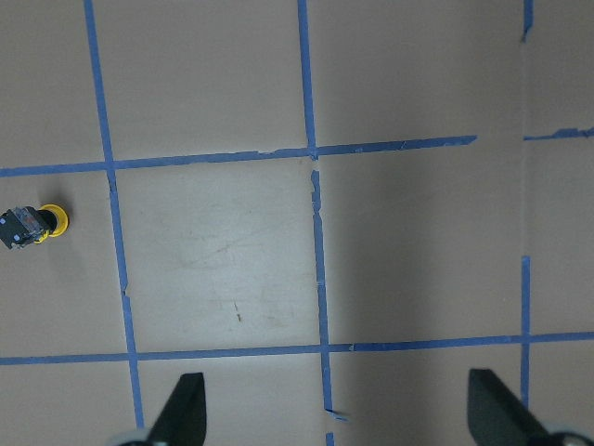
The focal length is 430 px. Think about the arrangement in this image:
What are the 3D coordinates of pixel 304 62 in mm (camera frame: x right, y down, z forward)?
(6, -182, 483)

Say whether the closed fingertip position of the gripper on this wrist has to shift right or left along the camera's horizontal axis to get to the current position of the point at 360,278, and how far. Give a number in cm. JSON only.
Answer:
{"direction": "right", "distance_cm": 6.1}

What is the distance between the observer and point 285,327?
1.731 ft

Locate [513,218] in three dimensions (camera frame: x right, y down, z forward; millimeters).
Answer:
(248, -7, 498)

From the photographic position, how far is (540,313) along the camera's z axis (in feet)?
1.68

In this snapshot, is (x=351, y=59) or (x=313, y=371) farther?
(x=313, y=371)

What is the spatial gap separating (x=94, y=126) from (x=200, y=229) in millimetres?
172

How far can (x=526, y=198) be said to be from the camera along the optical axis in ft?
1.62

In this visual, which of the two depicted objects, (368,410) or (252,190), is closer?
(252,190)

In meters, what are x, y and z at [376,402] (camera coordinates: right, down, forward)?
(0.096, 0.222, 0.537)

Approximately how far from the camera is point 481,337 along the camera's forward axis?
0.52 metres

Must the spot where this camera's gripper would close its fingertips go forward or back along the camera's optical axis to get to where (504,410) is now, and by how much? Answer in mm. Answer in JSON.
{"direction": "back", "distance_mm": 43}

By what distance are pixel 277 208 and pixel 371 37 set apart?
0.714 ft

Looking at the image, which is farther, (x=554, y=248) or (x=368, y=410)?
(x=368, y=410)

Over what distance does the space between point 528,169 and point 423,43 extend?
18.6cm

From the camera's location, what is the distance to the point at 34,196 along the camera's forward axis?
0.52 m

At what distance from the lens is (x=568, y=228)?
497 mm

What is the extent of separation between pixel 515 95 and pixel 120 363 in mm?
569

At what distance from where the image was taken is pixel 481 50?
47.4 centimetres

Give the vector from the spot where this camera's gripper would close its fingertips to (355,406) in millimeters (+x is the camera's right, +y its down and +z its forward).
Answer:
(57, 170, 378)

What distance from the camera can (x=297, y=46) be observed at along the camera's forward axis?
48.1cm

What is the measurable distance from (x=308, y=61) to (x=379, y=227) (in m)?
0.20

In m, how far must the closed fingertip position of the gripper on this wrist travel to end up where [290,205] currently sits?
0.36

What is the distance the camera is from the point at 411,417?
1.765 feet

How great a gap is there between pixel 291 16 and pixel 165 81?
0.16m
